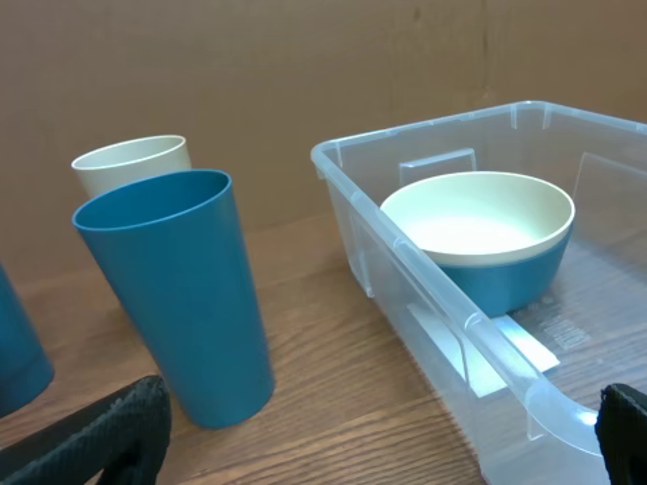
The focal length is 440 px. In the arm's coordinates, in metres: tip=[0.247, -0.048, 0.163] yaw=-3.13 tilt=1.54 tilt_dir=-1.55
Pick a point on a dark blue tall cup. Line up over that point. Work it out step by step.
Dark blue tall cup: pixel (159, 229)
Where the gripper would land: below the picture
Error right in the picture: about -0.121 m
Error up in the picture: about 0.137 m
Picture right, in the arm's axes = (cos(yaw), sin(yaw)) = (cos(-3.13), sin(-3.13)) = (-1.000, -0.012)
Picture up, in the arm's axes = (-sin(yaw), cos(yaw)) = (0.012, -1.000)
Move = error right * picture right + error up * picture up = -0.121 * (-1.000, -0.012) + 0.137 * (0.012, -1.000) = (0.123, -0.136) m
New position = tip + move = (0.247, -0.048) + (0.123, -0.136) = (0.370, -0.184) m
Length of the move = sqrt(0.123^2 + (-0.136)^2) = 0.183 m
Lined up before the move (within 0.02 m)? 0.183 >= 0.02, so no
